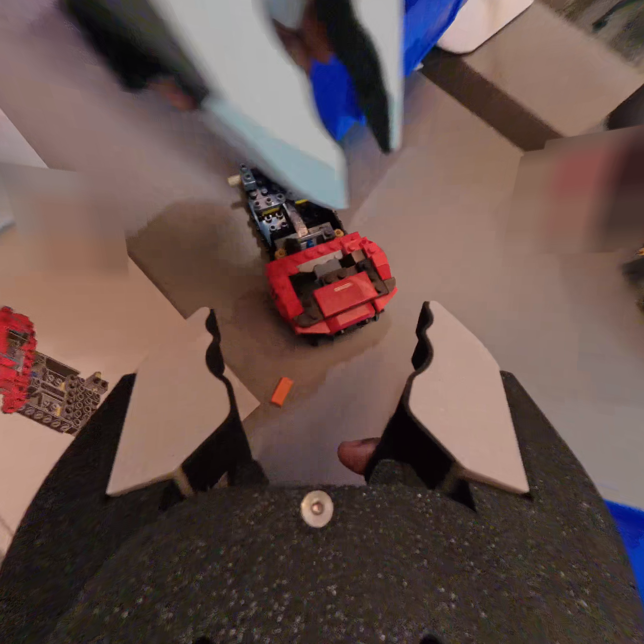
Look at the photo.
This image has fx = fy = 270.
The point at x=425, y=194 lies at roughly 21 cm from the camera.
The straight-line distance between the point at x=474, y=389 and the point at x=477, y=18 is 39 cm.
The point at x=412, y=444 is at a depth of 7 cm.
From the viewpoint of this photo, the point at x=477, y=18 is 27 cm away.
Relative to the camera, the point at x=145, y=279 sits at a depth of 17 cm.
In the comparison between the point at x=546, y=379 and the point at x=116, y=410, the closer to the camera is the point at x=116, y=410.
